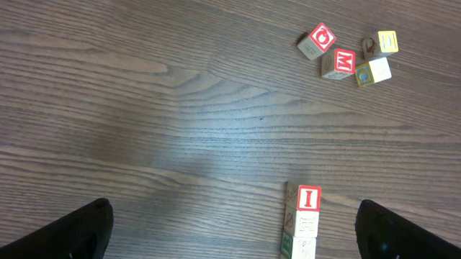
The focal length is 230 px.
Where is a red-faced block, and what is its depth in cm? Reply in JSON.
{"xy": [315, 43], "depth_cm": 29.3}
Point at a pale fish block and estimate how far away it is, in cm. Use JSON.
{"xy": [298, 247], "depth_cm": 27.1}
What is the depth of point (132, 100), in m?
0.27
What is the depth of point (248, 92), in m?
0.30
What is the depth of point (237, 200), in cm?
28.8
